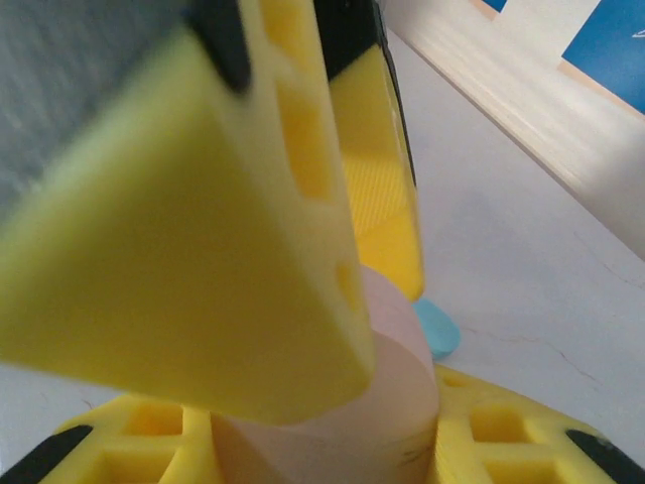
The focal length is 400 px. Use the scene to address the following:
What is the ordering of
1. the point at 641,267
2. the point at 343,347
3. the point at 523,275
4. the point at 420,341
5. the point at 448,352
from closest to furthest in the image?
1. the point at 343,347
2. the point at 420,341
3. the point at 448,352
4. the point at 523,275
5. the point at 641,267

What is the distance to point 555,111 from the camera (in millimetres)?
577

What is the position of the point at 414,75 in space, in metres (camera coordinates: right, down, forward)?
(0.165, -0.293, 0.692)

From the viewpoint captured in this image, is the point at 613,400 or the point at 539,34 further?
the point at 539,34

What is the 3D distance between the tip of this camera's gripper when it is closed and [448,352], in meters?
0.284

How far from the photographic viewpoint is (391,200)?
0.102 m

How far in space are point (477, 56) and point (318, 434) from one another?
738 millimetres

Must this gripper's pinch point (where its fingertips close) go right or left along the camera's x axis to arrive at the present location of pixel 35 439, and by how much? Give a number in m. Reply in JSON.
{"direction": "left", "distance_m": 0.195}

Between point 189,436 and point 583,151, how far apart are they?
0.658m

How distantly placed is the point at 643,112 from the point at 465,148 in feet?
0.700

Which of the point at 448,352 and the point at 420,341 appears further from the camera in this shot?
the point at 448,352

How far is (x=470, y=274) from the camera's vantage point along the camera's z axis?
0.437 meters

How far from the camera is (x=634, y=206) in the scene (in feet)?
1.722

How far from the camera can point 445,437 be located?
0.199 feet

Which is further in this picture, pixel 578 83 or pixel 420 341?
pixel 578 83

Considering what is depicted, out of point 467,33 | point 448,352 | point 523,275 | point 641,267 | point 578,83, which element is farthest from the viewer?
point 467,33

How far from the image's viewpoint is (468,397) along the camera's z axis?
73 mm

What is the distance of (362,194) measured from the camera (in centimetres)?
10.2

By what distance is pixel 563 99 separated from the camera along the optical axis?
0.563m

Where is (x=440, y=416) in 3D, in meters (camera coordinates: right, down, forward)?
(0.021, 0.030, 0.068)

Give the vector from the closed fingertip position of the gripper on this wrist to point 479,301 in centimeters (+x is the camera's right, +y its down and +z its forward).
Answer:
(16.7, 3.0, 32.4)

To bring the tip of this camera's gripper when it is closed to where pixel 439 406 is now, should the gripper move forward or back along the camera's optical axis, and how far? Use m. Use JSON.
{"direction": "back", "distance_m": 0.024}

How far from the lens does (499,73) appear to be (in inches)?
24.99

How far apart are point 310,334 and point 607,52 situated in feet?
2.114

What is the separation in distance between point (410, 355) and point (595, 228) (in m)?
0.594

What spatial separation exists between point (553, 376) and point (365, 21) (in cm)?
40.5

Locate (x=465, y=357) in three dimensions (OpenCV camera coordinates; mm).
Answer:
(137, 109, 374)
